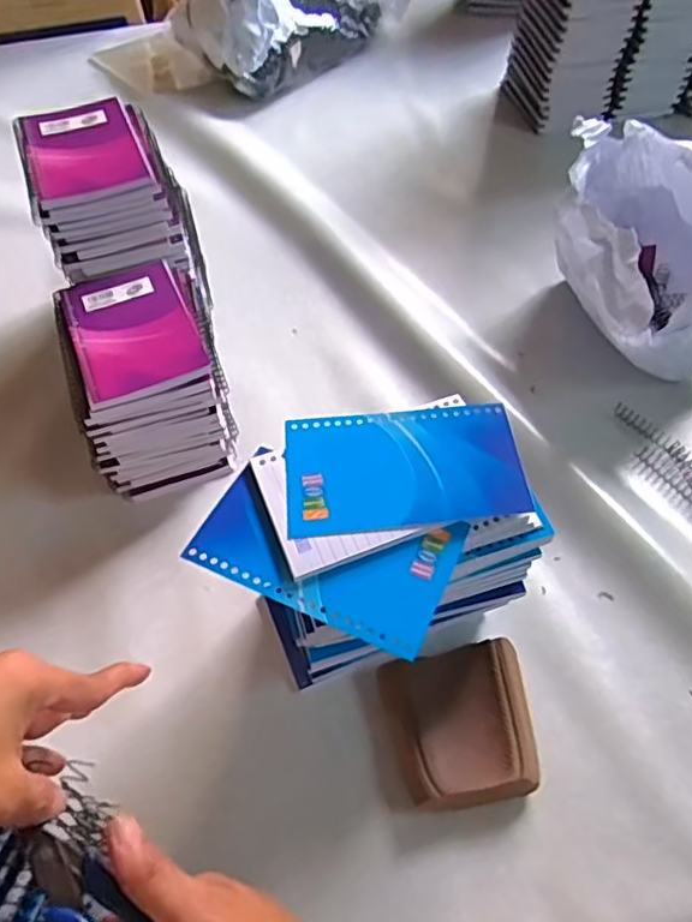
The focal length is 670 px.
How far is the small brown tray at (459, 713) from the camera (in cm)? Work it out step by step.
Edges: (442, 653), (477, 806)
Actual span ≈ 9.7 cm
Span in pixels = √((477 − 442)² + (806 − 653)²) = 157 px
Depth = focal length × actual span ÷ span in pixels = 670 × 9.7 ÷ 157 = 41.4 cm
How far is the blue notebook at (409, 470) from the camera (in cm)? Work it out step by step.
Edges: (286, 481), (522, 462)
Actual span ≈ 13.2 cm
Span in pixels = √((522 − 286)² + (481 − 462)²) = 237 px
Depth = focal length × actual span ÷ span in pixels = 670 × 13.2 ÷ 237 = 37.3 cm
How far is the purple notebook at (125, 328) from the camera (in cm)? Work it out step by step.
Edges: (73, 351), (195, 316)
Actual span ≈ 9.0 cm
Span in pixels = √((195 − 73)² + (351 − 316)²) = 127 px
Depth = focal length × actual span ÷ span in pixels = 670 × 9.0 ÷ 127 = 47.5 cm
